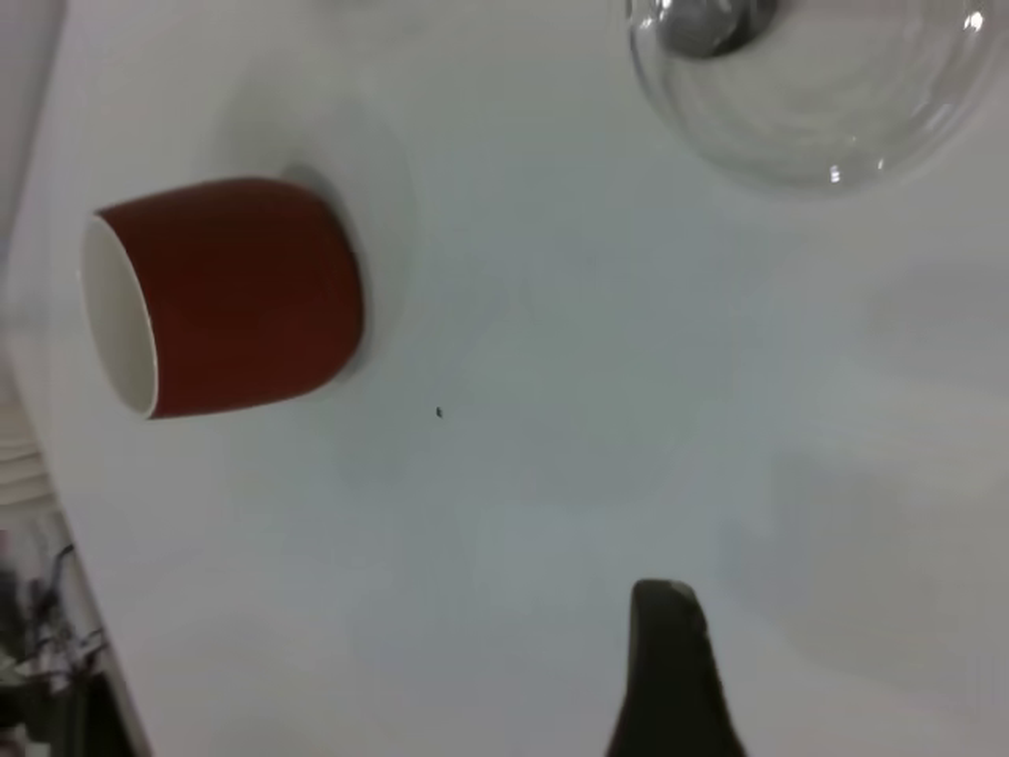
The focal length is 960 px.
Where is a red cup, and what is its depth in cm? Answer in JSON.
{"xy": [223, 284], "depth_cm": 35.5}
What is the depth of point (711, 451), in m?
0.28
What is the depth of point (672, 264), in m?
0.27
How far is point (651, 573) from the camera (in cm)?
30.6
